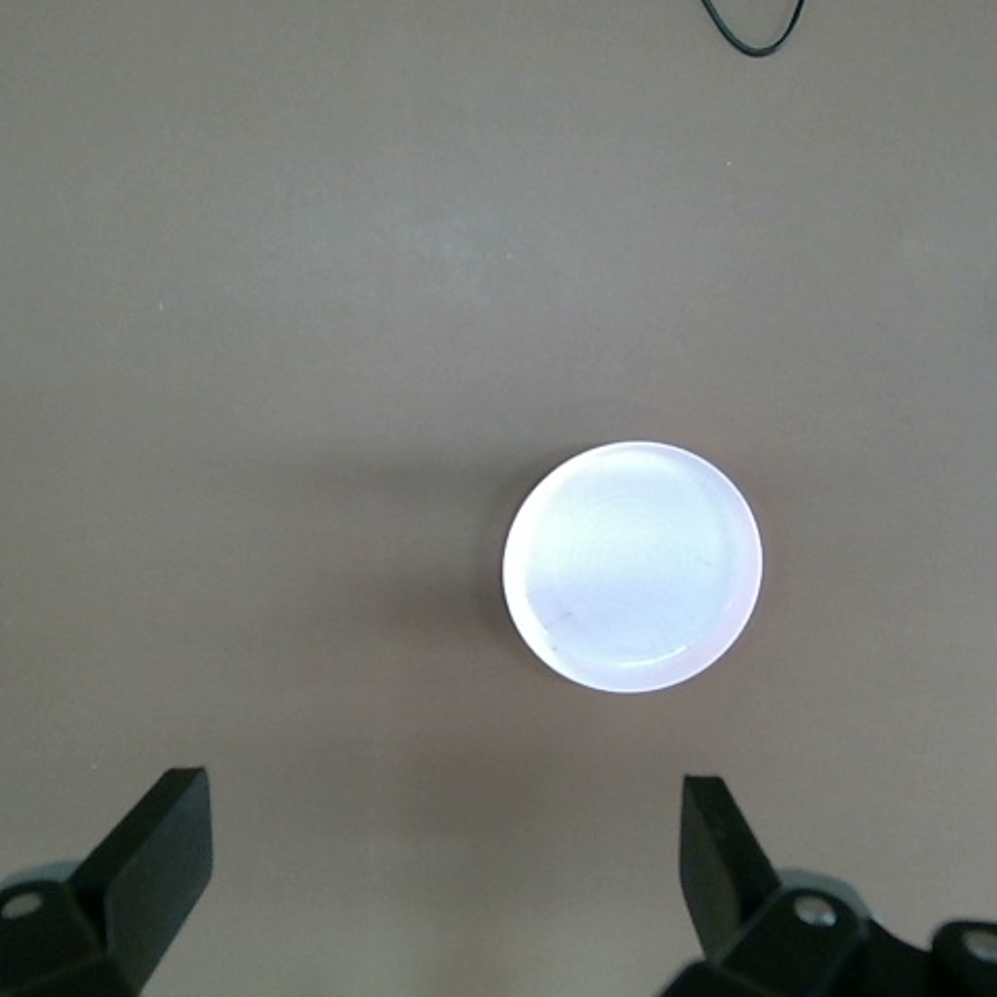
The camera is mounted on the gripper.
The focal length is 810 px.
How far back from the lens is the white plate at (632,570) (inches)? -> 23.2 inches
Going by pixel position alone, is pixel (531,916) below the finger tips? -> Yes
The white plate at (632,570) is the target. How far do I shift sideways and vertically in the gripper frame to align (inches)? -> Right by 4.2 inches / down by 1.6 inches
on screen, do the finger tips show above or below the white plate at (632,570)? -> Below
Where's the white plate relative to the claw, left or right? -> Right
